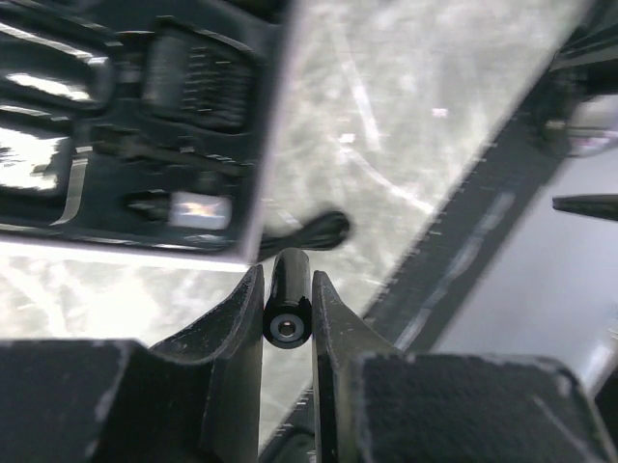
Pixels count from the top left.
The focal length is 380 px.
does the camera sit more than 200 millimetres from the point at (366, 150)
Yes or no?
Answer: yes
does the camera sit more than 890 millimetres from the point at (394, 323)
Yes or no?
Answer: no
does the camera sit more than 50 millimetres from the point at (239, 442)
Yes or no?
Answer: yes
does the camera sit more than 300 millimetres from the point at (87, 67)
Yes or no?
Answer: no
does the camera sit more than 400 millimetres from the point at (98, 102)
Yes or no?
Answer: no
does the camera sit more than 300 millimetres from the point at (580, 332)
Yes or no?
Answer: yes
